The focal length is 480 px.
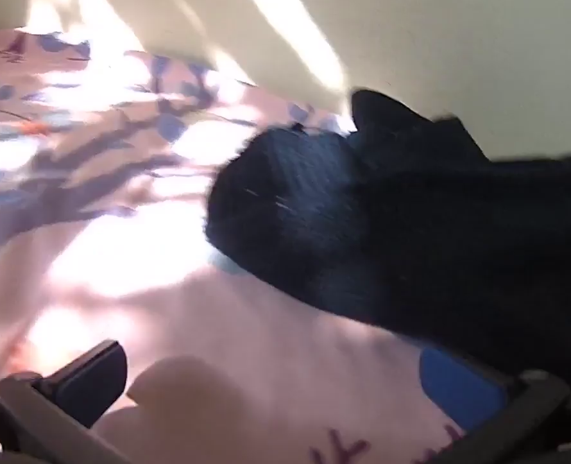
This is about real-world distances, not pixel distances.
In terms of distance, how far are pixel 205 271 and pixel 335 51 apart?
0.294 m

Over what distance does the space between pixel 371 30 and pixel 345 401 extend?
351 millimetres

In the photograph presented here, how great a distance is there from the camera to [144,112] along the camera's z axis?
352 mm

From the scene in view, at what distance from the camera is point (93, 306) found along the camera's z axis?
0.177 metres

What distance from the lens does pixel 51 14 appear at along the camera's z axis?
41.7 cm

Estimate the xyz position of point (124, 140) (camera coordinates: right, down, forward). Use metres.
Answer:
(-0.109, -0.062, 0.305)

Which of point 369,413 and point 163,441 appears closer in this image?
point 163,441

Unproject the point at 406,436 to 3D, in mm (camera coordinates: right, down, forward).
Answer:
(44, 74, 158)

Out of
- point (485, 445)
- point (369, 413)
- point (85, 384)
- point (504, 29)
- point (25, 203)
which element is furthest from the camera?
point (504, 29)

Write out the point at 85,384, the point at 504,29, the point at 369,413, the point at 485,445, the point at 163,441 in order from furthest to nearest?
the point at 504,29 → the point at 369,413 → the point at 163,441 → the point at 85,384 → the point at 485,445

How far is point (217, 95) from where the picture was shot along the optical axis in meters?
0.412

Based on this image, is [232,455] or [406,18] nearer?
[232,455]

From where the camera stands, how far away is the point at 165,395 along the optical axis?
0.499 feet

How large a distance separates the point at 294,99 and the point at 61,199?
0.277 meters

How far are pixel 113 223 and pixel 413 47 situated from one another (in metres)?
0.325

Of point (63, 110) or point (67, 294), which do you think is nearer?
point (67, 294)

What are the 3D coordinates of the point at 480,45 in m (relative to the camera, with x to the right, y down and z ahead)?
(0.185, -0.177, 0.402)

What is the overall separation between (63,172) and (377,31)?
0.305 meters

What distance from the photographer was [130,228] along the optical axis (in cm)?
22.5

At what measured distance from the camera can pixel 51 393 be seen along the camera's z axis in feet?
0.299

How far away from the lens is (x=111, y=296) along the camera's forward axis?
0.184 m

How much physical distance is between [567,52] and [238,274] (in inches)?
15.77

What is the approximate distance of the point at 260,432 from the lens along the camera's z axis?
0.487 ft
